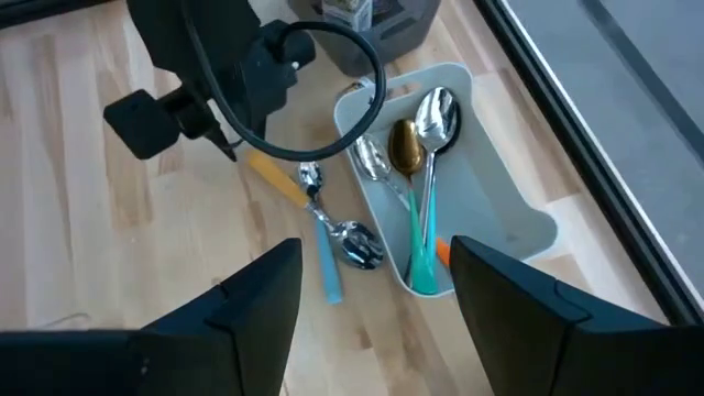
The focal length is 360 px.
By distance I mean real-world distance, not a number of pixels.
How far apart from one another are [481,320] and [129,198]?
405 millimetres

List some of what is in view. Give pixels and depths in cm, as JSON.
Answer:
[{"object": "blue-handled spoon", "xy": [326, 248], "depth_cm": 36.1}, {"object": "teal handle", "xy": [418, 235], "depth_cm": 32.1}, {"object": "light grey plastic cutlery tray", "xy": [484, 209], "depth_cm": 37.0}]

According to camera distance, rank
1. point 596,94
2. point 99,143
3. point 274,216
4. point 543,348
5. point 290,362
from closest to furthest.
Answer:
point 543,348 → point 290,362 → point 274,216 → point 99,143 → point 596,94

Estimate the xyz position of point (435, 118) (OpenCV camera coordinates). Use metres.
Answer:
(0.085, -0.078, 0.361)

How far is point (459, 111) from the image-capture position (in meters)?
0.367

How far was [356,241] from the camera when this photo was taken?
358 mm

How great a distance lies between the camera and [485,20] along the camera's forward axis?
1.520ft

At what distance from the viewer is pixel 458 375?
32.4 cm

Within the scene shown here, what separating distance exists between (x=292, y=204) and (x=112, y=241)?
7.48 inches

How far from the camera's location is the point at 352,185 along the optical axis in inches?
15.29

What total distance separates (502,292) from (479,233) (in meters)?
0.301

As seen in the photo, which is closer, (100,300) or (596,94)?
(100,300)

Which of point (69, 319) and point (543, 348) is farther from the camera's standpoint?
point (69, 319)

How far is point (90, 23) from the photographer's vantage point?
1.552 feet

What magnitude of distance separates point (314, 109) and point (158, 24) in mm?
245

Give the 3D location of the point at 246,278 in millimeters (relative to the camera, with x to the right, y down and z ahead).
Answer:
(-22, 18, 77)

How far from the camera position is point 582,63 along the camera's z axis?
145.5cm

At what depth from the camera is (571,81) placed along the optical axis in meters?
1.423
